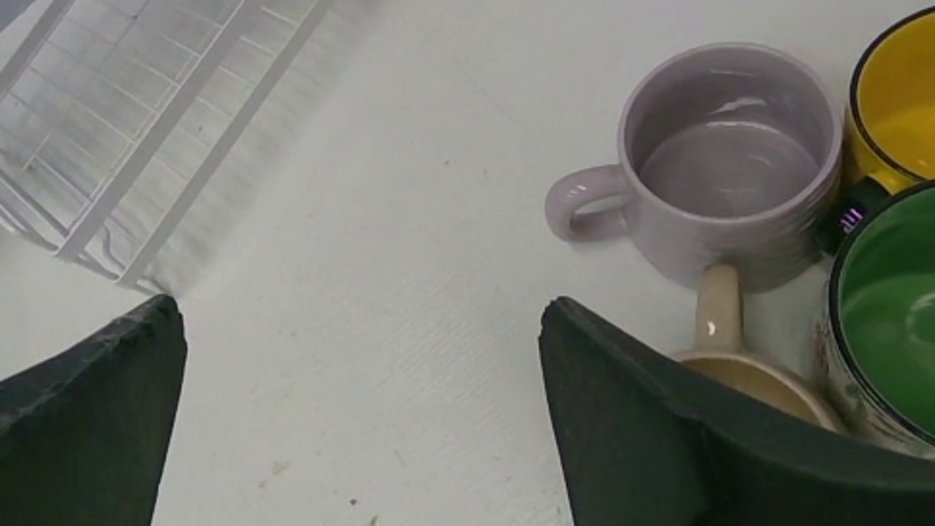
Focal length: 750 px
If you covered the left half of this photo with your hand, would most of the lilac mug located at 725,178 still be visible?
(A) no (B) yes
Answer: B
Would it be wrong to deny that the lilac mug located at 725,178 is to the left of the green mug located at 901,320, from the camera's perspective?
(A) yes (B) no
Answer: A
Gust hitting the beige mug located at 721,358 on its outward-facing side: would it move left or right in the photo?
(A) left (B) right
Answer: A
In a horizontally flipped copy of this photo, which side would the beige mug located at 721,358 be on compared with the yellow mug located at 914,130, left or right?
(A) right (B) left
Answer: A
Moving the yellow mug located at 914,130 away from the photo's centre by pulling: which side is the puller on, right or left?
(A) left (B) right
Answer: B
